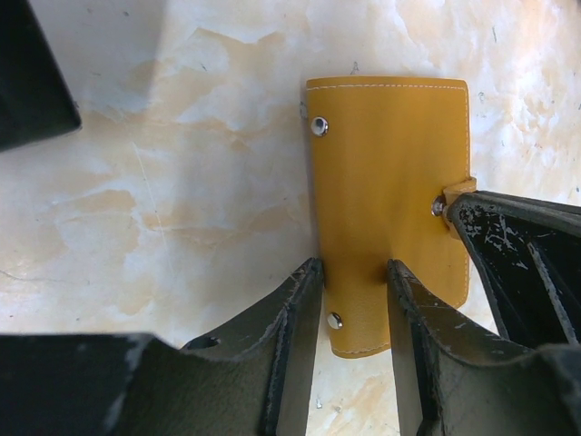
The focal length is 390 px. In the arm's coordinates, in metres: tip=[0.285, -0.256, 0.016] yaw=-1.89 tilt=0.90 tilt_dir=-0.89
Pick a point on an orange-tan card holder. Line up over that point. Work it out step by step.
Orange-tan card holder: pixel (386, 173)
Where the gripper would land: (350, 268)
Gap right in the image ≈ 0.011 m
Gap up in the image ≈ 0.035 m
Image right, in the arm's axes = (cos(yaw), sin(yaw)) = (cos(-1.89), sin(-1.89)) = (-0.314, -0.949)
Image up, in the arm's axes = (-sin(yaw), cos(yaw)) = (0.949, -0.314)
Move = gap right * image right + gap up * image up = 0.011 * (-0.314, -0.949) + 0.035 * (0.949, -0.314) = (0.030, -0.021) m
New position = tip + move = (0.285, -0.256) + (0.030, -0.021) = (0.315, -0.277) m
Distance to move = sqrt(0.030^2 + (-0.021)^2) = 0.037 m
Lined up before the move (within 0.02 m)? 0.037 >= 0.02, so no
